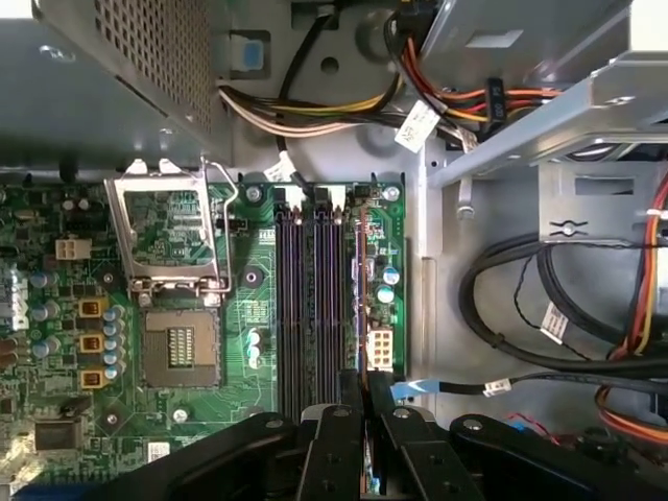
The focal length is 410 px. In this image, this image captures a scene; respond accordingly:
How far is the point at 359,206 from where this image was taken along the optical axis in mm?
216

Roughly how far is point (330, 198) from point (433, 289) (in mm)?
81

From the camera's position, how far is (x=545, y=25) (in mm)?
148

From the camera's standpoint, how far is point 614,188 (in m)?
0.177

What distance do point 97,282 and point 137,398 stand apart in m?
0.064

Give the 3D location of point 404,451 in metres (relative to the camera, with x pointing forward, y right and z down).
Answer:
(0.091, 0.015, 0.044)

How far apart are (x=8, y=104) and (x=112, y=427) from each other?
169 mm

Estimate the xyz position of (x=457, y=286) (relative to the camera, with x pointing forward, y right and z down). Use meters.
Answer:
(0.233, 0.069, 0.018)

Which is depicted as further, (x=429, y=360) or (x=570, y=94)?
(x=429, y=360)

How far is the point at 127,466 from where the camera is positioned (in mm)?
217

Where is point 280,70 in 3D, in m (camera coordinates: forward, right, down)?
(0.222, -0.030, -0.100)

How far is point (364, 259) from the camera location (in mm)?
212

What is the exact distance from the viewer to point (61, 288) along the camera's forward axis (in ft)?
0.697

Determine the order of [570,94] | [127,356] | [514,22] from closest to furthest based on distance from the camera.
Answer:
[570,94]
[514,22]
[127,356]

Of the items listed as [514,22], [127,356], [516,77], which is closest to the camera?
[514,22]

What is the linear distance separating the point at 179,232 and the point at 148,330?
53 mm

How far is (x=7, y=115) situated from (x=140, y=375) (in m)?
0.137

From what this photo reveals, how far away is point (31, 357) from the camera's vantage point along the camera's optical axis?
8.42 inches

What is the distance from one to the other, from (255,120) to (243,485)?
0.164m

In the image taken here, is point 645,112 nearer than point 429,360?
Yes

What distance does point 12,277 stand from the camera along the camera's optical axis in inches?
8.35

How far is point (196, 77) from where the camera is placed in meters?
0.164

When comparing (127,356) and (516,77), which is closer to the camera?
(516,77)
